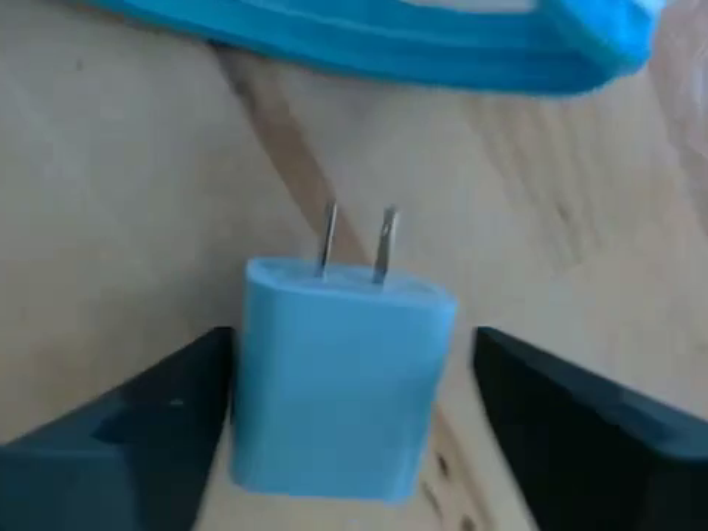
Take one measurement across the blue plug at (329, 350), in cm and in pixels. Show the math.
Real size: about 3.7 cm
Endpoints: (240, 343), (445, 360)
Size in the image = sqrt((445 - 240)^2 + (360 - 343)^2) = 206 px
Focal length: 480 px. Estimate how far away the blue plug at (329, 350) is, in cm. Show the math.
Depth = focal length * real size / size in the image = 480 * 3.7 / 206 = 8.6 cm
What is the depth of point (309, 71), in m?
0.10
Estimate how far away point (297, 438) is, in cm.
8.5
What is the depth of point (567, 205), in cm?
11.3
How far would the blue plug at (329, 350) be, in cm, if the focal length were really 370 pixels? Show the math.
Depth = focal length * real size / size in the image = 370 * 3.7 / 206 = 6.6 cm
